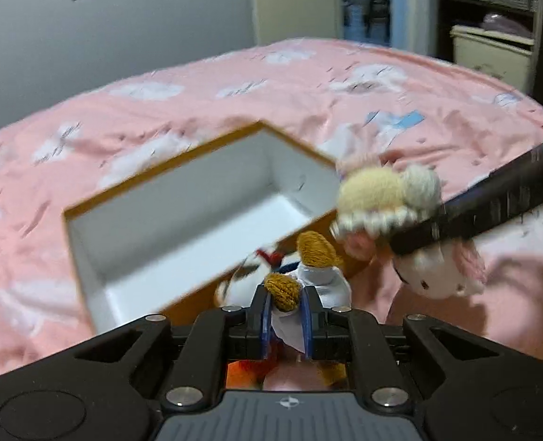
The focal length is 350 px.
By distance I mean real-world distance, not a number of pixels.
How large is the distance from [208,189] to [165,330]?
399mm

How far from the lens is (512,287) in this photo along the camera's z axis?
0.243 meters

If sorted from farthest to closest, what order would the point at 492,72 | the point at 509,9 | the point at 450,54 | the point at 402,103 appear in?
the point at 450,54, the point at 492,72, the point at 509,9, the point at 402,103

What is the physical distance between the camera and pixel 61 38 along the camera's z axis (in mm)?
1588

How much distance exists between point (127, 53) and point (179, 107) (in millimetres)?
1379

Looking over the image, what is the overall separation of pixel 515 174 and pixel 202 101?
35.16 inches

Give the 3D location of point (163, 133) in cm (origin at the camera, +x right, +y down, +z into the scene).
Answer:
(-21.9, -17.4, 67.0)

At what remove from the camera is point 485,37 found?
5.292 feet

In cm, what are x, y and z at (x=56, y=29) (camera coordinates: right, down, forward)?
(-128.3, -110.1, 154.4)

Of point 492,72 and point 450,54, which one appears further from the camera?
point 450,54

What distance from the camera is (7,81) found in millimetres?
1505

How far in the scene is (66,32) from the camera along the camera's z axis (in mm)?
1586

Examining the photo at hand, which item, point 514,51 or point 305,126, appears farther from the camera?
point 514,51

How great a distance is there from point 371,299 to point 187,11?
2192 millimetres

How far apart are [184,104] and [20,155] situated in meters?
0.478

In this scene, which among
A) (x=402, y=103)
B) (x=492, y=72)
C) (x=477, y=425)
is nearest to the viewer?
(x=477, y=425)

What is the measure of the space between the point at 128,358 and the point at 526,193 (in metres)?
0.168

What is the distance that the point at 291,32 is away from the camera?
2.297 metres

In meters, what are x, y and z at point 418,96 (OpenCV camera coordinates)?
(0.255, -0.216, 0.548)

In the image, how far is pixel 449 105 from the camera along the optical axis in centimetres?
48.7

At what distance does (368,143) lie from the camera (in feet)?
1.674

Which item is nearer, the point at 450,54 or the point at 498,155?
the point at 498,155

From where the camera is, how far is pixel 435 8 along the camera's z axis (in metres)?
1.741
